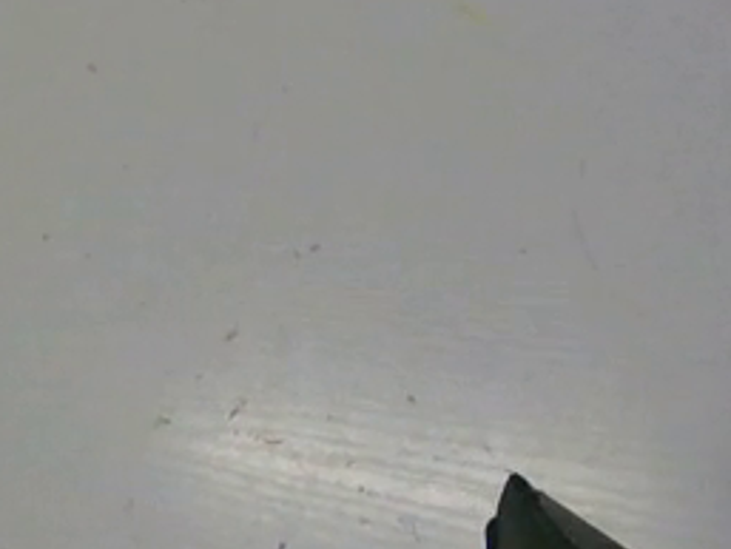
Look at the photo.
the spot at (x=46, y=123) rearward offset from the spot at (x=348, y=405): 0.11 m
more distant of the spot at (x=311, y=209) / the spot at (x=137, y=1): the spot at (x=137, y=1)
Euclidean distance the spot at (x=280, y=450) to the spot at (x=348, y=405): 0.03 m
